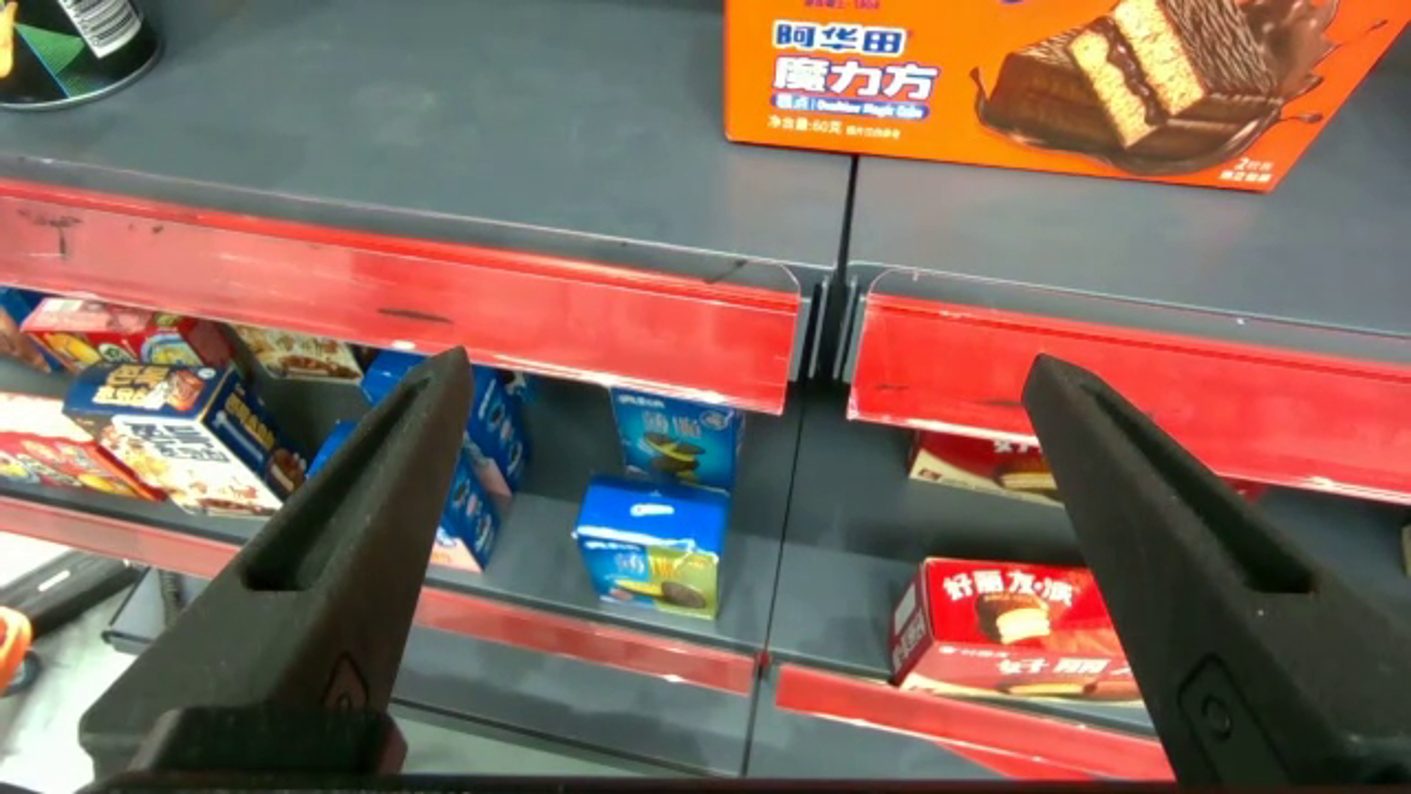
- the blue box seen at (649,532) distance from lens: 0.478 m.
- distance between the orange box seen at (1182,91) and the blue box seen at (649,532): 0.370 m.
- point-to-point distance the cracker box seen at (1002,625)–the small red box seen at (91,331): 0.725 m.
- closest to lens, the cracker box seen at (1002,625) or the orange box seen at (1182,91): The orange box.
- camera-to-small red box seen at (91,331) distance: 0.581 m.
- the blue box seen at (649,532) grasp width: 0.096 m.
